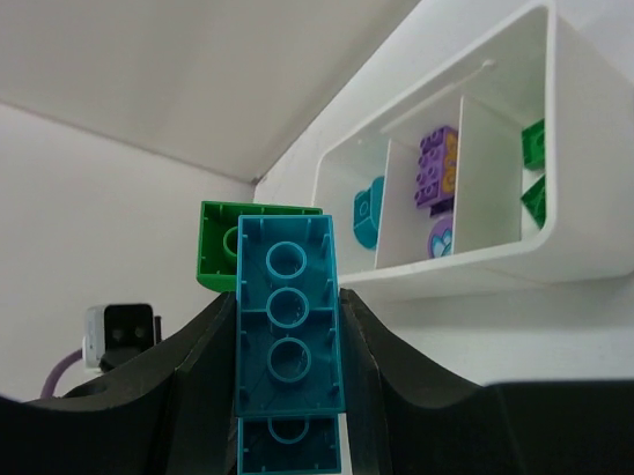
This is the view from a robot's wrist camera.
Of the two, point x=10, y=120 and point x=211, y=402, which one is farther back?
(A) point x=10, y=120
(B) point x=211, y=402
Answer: A
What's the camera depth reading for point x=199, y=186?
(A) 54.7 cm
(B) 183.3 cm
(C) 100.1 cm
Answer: C
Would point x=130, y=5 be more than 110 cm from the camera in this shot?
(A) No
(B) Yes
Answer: A
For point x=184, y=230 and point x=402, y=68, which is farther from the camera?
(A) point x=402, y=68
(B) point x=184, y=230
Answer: B
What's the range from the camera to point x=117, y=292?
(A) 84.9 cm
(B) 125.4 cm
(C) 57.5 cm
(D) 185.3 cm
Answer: A
